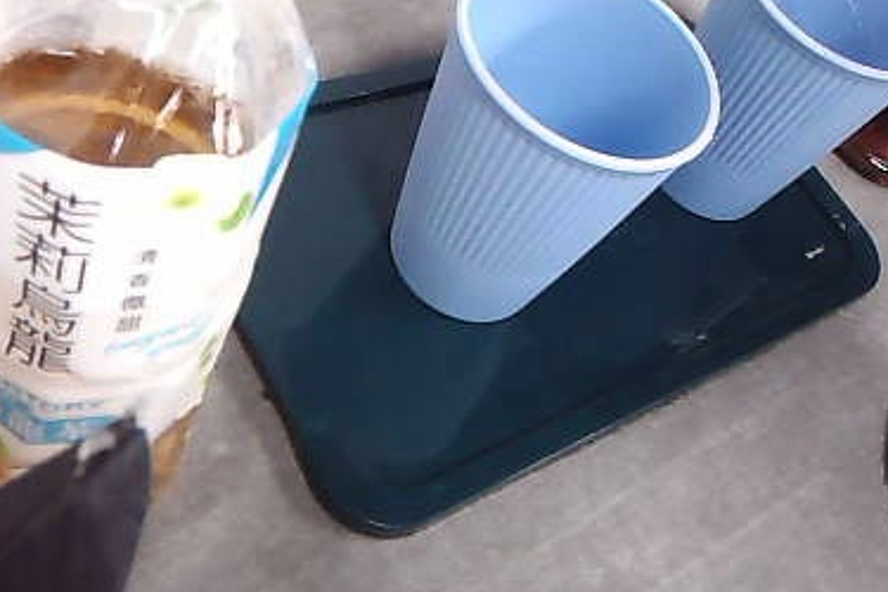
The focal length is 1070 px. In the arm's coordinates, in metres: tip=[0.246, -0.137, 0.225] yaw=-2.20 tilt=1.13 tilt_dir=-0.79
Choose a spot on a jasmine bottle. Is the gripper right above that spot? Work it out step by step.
Jasmine bottle: at (100, 136)
Spot straight below the gripper: below the image
Error right in the image ≈ -0.060 m
Error up in the image ≈ 0.054 m
Image right, in the arm's axes = (cos(yaw), sin(yaw)) = (cos(-2.20), sin(-2.20)) = (-0.589, -0.808)
Image up, in the arm's axes = (-sin(yaw), cos(yaw)) = (0.808, -0.589)
Move = error right · image right + error up · image up = -0.060 · (-0.589, -0.808) + 0.054 · (0.808, -0.589) = (0.079, 0.017) m
New position = tip + move = (0.246, -0.137) + (0.079, 0.017) = (0.325, -0.120) m
Distance to move = √(0.079² + 0.017²) = 0.081 m
Lined up (within 0.02 m)? 0.081 ≥ 0.02, so no
